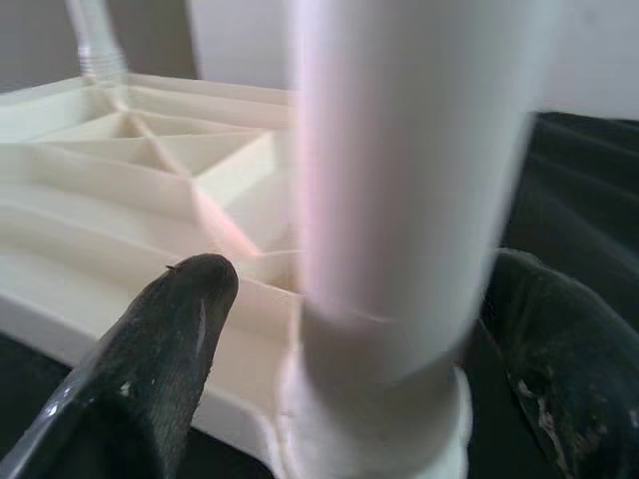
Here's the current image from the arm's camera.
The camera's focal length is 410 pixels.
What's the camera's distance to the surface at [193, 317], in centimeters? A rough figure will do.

7 centimeters.

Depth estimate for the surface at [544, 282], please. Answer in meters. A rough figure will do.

0.07 meters.

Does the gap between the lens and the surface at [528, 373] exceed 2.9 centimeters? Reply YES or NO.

YES.

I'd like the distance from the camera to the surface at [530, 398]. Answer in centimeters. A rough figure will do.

7 centimeters.

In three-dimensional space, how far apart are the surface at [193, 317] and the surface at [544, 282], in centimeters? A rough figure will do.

6 centimeters.

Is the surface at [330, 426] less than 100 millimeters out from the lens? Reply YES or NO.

YES.

